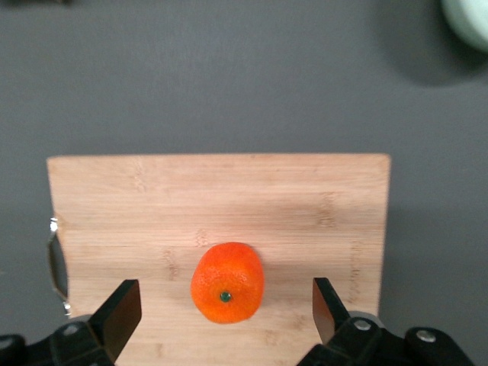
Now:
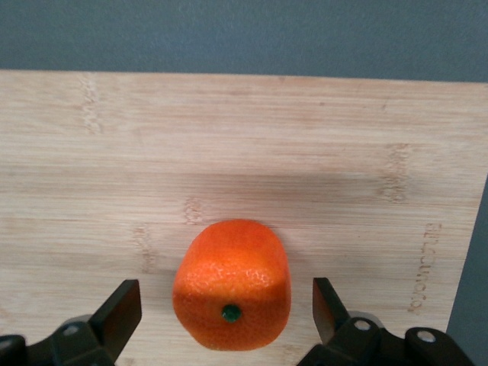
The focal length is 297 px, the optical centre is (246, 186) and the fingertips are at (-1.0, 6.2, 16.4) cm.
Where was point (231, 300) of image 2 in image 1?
[224, 289]
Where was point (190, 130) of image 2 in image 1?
[199, 188]
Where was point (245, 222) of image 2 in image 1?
[234, 243]
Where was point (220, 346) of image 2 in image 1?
[220, 319]
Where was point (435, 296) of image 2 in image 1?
[365, 291]
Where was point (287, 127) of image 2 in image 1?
[257, 185]
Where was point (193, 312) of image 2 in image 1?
[203, 297]
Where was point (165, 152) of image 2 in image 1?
[183, 201]
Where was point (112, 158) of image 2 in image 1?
[151, 207]
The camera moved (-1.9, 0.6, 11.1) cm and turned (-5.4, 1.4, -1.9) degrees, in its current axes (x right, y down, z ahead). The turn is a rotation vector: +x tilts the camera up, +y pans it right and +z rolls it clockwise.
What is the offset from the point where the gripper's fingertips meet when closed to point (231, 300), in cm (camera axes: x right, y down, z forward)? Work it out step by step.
Match in image 1: (224, 289)
Lens distortion: small
Corrected for the turn = (224, 289) rotated by (5.4, -1.4, 1.9) degrees = (215, 258)
Disparity in y = 258 - 300 = -42 px
Pixels from centre = 258 - 186 = 72 px
Depth = (focal length * move down - pixels from centre * move ahead) / disparity = (297 * 0.6 - 72 * 11.1) / (-42) = (178.2 - 799.2) / (-42) = -621 / (-42) = 14.8 cm
Right of the camera = (x - centre x) * depth / focal length = (231 - 246) * 14.8 / 297 = -0.7 cm
Down from the camera = (y - centre y) * depth / focal length = (300 - 186) * 14.8 / 297 = 5.7 cm
Offset = (right, down, depth) - fingertips = (-0.7, 5.7, 14.8) - (-1.0, 6.2, 16.4) = (0.3, -0.5, -1.6) cm
Between the fingers? yes
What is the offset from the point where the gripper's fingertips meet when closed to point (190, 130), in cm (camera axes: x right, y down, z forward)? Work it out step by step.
Match in image 1: (199, 188)
Lens distortion: small
Corrected for the turn = (199, 188) rotated by (5.4, -1.4, 1.9) degrees = (192, 158)
Disparity in y = 158 - 130 = 28 px
Pixels from centre = 158 - 186 = -28 px
Depth = (focal length * move down - pixels from centre * move ahead) / disparity = (297 * 0.6 - (-28) * 11.1) / 28 = (178.2 - (-310.8)) / 28 = 489 / 28 = 17.5 cm
Right of the camera = (x - centre x) * depth / focal length = (190 - 246) * 17.5 / 297 = -3.3 cm
Down from the camera = (y - centre y) * depth / focal length = (130 - 186) * 17.5 / 297 = -3.3 cm
Offset = (right, down, depth) - fingertips = (-3.3, -3.3, 17.5) - (-1.0, 6.2, 16.4) = (-2.3, -9.5, 1.1) cm
Between the fingers? no
